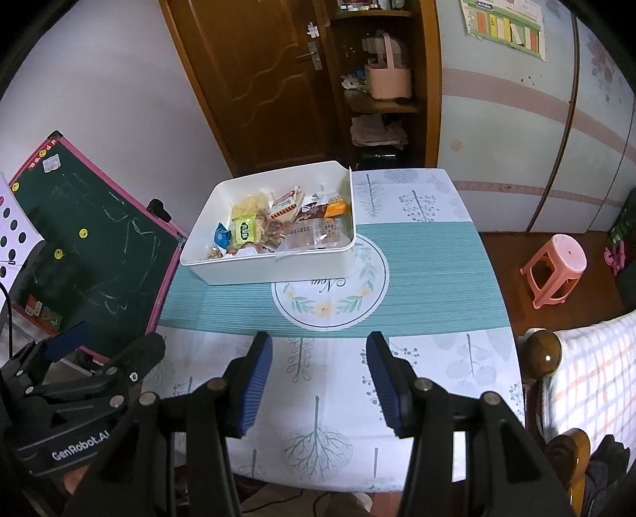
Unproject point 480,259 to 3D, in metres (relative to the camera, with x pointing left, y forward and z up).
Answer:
(-0.291, 0.368, 0.026)

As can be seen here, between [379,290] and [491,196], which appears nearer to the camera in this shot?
[379,290]

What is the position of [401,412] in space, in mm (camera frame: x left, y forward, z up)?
(-26, 64, -43)

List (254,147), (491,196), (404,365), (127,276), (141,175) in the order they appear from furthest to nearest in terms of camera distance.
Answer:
1. (254,147)
2. (491,196)
3. (141,175)
4. (127,276)
5. (404,365)

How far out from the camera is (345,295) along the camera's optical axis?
387 millimetres

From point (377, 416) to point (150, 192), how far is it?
48.55 inches

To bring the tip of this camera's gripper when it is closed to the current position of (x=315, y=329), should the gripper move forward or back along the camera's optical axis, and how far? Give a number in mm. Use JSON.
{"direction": "forward", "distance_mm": 234}

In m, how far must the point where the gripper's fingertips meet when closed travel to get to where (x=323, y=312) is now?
0.249

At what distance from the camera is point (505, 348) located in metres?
0.275

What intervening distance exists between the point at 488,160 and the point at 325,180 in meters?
0.854

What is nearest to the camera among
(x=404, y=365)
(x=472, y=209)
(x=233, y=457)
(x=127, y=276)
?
(x=404, y=365)

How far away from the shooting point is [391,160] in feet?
3.653

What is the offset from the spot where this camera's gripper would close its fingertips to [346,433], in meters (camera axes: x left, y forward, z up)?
(-0.035, 0.139, -0.172)

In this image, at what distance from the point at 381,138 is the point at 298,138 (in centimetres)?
64.7

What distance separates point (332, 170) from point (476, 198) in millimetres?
921

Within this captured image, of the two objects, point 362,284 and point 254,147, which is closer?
point 362,284

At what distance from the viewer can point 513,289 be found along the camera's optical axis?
3.132 feet

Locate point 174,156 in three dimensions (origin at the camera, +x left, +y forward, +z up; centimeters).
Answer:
(78.9, 105.0, 64.6)

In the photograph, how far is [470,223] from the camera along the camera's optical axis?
417mm

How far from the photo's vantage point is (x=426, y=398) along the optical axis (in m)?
0.065

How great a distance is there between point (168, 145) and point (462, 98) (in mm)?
1392

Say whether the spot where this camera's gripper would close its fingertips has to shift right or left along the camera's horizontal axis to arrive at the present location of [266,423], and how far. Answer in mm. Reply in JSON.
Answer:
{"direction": "left", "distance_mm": 74}

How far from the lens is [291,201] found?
46.7 centimetres

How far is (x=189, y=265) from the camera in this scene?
0.383m

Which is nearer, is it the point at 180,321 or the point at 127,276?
the point at 180,321

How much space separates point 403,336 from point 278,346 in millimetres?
187

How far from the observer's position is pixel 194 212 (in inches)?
50.26
